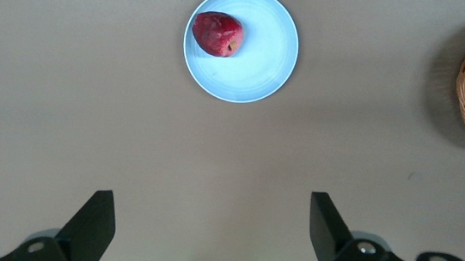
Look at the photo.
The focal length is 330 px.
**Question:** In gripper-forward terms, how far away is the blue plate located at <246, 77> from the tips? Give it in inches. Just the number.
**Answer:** 17.5

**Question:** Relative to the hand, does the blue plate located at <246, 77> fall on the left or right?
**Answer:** right

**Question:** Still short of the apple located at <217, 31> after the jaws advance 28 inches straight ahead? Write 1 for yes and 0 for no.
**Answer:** 0

